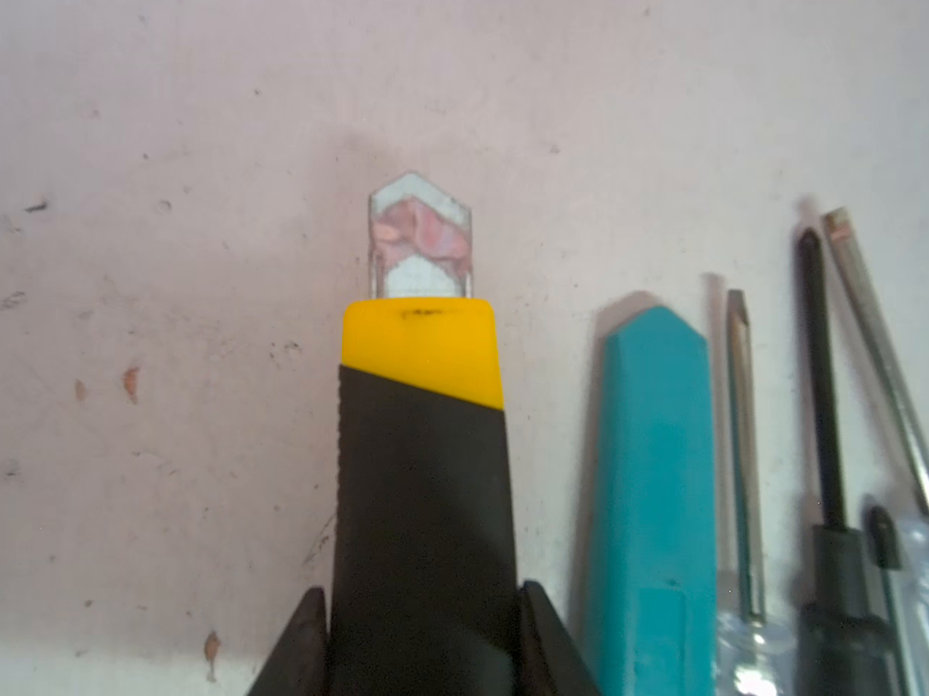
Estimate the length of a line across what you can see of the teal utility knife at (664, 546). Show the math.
Physical span ≈ 2.7 cm
Endpoints: (590, 545), (714, 547)
Span in pixels = √((714 - 590)² + (547 - 545)²) = 124 px
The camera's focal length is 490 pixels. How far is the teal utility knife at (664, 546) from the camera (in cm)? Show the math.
Depth = focal length × physical span / span in pixels = 490 × 2.7 / 124 = 10.7 cm
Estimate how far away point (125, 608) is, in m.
0.117
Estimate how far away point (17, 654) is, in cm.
11.7
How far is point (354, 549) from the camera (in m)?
0.082
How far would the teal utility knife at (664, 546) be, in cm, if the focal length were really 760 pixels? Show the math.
Depth = focal length × physical span / span in pixels = 760 × 2.7 / 124 = 16.5 cm
